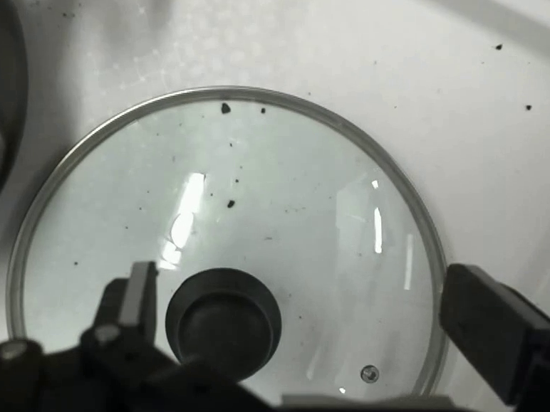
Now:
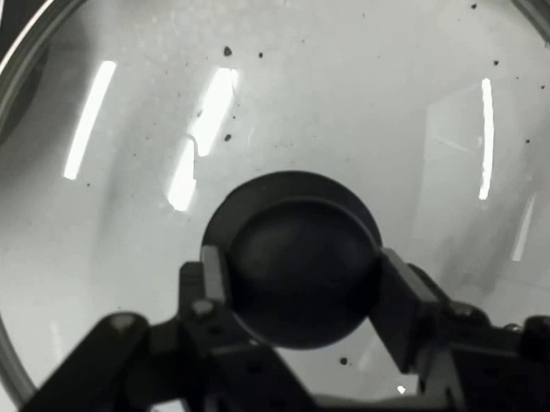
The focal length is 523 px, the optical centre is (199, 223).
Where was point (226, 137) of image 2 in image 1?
[233, 204]
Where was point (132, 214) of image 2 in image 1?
hidden
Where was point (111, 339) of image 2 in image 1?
on the gripper
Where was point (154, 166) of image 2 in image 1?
[152, 240]
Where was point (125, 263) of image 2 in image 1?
hidden
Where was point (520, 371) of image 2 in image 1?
on the gripper
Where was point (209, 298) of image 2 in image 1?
on the gripper
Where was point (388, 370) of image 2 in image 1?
out of view
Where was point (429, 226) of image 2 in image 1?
hidden
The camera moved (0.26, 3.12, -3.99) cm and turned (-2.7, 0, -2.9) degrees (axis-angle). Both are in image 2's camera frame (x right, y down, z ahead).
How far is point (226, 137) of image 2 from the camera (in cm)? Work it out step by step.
In image 1: (233, 204)
Lens distortion: small
Corrected for the turn = (233, 204) rotated by (2.7, 0, 2.9) degrees = (235, 181)
Shift in y = 181 − 137 = 44 px
Pixels from centre = 181 − 223 = -42 px
Depth = (focal length × move down − pixels from centre × move ahead) ÷ shift = (523 × 3.12 − (-42) × (-3.99)) ÷ 44 = (1631.76 − 167.58) ÷ 44 = 1464.18 ÷ 44 = 33.3 cm
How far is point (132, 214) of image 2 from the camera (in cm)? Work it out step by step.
In image 1: hidden, so can't triangulate
Depth ≈ 34.7 cm
